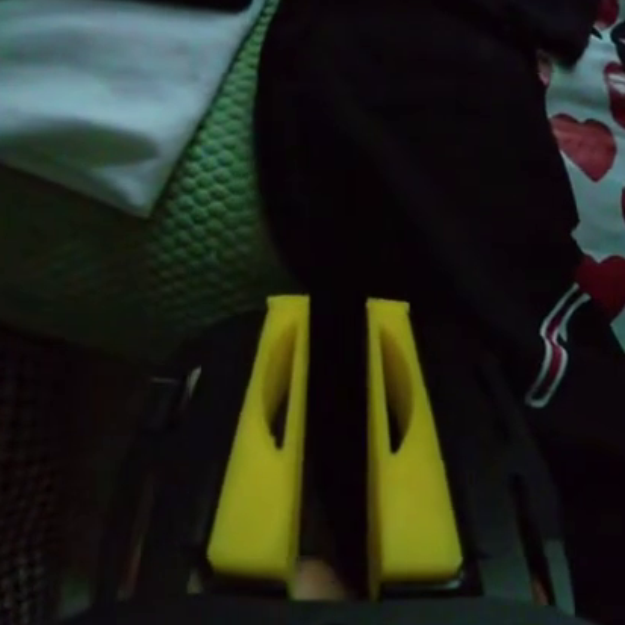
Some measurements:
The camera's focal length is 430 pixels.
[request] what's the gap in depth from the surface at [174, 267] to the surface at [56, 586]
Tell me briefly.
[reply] Roughly 467 mm.
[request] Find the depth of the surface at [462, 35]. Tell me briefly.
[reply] Close to 240 mm.
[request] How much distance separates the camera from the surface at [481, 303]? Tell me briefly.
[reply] The depth is 226 mm.
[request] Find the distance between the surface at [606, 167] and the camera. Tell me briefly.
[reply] 235 mm, roughly.
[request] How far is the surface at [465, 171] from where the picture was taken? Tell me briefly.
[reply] The camera is 233 mm from the surface at [465, 171].
